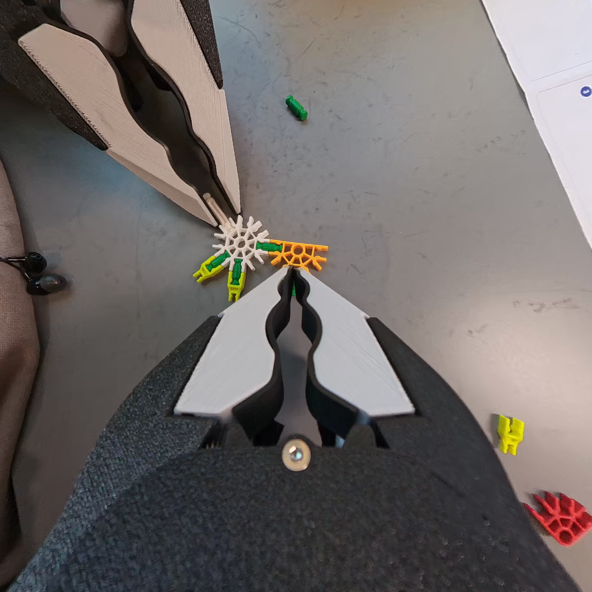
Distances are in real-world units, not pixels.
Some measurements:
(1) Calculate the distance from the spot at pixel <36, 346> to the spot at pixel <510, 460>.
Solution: It comes to 30.4 centimetres.
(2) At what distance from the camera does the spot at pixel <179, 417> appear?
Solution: Around 6.3 centimetres.
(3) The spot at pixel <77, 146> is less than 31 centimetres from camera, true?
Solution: Yes
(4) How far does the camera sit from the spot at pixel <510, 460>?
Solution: Somewhere near 14.4 centimetres.
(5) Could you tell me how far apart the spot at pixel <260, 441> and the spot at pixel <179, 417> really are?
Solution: Approximately 10.9 centimetres.
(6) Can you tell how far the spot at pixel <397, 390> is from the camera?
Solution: About 6.9 centimetres.
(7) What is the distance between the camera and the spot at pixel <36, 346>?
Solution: It's roughly 16.5 centimetres from the lens.
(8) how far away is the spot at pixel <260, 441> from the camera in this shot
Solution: 15.4 centimetres from the camera.
